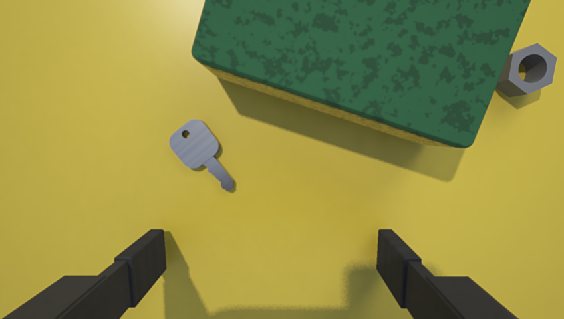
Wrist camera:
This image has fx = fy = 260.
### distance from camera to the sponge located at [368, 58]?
From where the picture was taken, the sponge located at [368, 58] is about 0.094 meters away.

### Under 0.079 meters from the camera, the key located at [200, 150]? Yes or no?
No.

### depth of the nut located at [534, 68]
From where the picture was taken, the nut located at [534, 68] is about 0.120 meters away.

